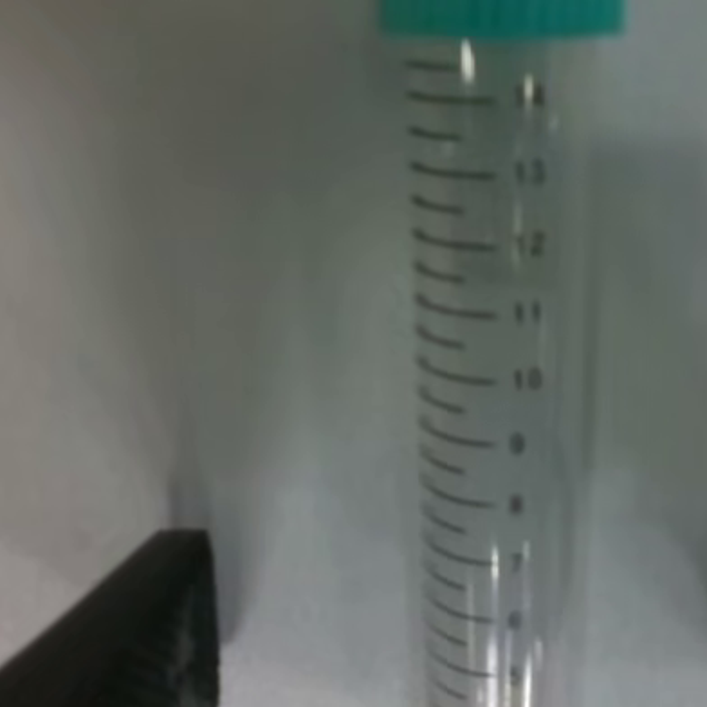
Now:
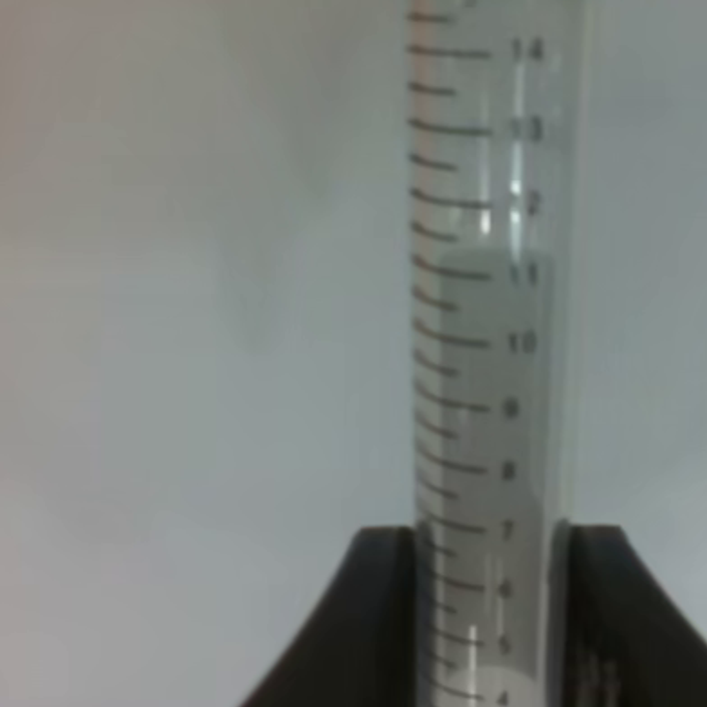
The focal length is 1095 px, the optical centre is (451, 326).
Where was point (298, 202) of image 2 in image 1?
[242, 324]
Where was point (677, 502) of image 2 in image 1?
out of view
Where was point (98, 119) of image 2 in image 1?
out of view
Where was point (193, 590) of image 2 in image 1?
out of view
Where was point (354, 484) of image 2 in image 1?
out of view
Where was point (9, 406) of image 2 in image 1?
out of view
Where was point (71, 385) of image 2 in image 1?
out of view
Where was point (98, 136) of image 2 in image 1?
out of view
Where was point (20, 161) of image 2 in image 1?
out of view
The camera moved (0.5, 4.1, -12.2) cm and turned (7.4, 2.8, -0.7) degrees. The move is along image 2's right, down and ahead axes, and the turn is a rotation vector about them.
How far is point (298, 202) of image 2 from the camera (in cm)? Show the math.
In image 1: (242, 324)
Lens distortion: small
With the camera's turn undone = (242, 324) rotated by (-7.4, -2.8, 0.7) degrees = (183, 464)
Disparity in y = 464 - 202 = 262 px
Pixels from centre = 464 - 326 = 138 px
Depth = (focal length × move down - pixels from centre × move ahead) / disparity = (1095 × 4.1 - 138 × (-12.2)) / 262 = (4489.5 - (-1683.6)) / 262 = 6173.1 / 262 = 23.6 cm
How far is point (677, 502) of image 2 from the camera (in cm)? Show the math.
In image 1: out of view, so can't triangulate
Depth by eye ≈ 25.4 cm
